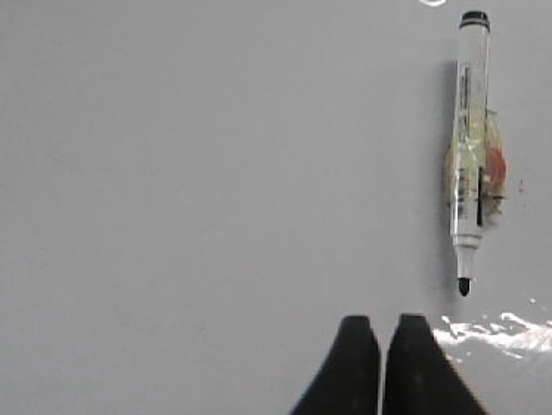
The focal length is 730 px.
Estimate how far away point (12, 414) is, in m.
0.32
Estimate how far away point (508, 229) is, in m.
0.35
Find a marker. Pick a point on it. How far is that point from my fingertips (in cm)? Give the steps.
Where the fingertips would meet: at (380, 367), depth ≈ 11.6 cm
Marker: at (468, 139), depth ≈ 34.3 cm
Ahead = object depth - fingertip depth = 34.3 - 11.6 = 22.7 cm
Right of the fingertips ≈ 4.1 cm
Down from the fingertips ≈ -4.3 cm
Total distance = sqrt(ahead^2 + right^2 + down^2) = sqrt(22.7^2 + 4.1^2 + (-4.3)^2) = 23.5 cm
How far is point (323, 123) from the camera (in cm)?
36.5
